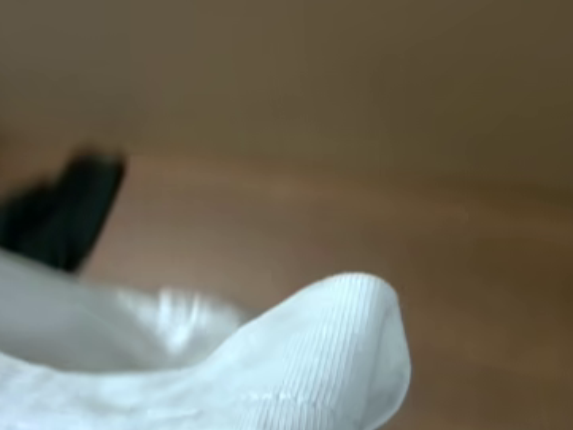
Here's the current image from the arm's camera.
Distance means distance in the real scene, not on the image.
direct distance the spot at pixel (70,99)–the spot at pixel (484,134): 51.9 cm
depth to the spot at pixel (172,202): 63.9 cm
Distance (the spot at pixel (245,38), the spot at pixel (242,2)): 4.3 cm
